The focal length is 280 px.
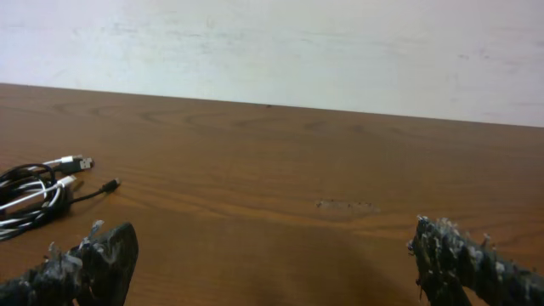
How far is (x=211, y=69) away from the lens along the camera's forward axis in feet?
1.926

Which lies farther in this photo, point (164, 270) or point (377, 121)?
point (377, 121)

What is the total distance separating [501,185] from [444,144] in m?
0.114

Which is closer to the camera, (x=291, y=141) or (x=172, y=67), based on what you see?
(x=291, y=141)

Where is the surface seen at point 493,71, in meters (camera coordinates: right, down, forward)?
(0.422, -0.151, 0.514)

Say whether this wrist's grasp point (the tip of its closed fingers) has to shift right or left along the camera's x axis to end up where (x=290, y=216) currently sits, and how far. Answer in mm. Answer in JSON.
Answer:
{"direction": "right", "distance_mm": 25}

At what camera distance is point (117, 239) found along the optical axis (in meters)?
0.084

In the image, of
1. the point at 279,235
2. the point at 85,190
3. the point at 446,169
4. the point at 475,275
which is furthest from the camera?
the point at 446,169

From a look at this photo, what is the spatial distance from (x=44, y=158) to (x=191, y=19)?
354mm

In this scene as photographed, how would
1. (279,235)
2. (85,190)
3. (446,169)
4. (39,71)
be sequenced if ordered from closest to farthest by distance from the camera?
(279,235), (85,190), (446,169), (39,71)

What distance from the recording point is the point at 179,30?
556mm

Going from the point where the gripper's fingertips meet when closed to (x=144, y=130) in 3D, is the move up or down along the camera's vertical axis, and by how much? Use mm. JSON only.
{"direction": "up", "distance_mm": 74}

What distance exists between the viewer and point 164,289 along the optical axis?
250 mm

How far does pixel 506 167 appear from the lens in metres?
0.432

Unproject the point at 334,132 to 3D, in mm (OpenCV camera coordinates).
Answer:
(120, -36, 510)

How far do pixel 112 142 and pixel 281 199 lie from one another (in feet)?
1.008

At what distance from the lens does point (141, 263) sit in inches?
10.66

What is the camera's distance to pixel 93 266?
0.237 ft

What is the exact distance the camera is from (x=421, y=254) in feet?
0.298

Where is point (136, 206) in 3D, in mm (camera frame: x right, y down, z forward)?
(-163, 67, 337)

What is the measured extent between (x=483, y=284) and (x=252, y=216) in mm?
276

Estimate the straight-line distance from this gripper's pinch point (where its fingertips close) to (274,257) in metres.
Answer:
0.201

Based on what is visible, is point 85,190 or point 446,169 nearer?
point 85,190

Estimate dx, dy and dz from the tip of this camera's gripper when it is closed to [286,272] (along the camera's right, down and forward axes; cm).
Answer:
(1.7, 8.3, 17.3)

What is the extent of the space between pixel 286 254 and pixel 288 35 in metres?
0.410

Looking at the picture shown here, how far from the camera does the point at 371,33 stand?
0.506m

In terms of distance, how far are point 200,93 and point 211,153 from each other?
0.233 meters
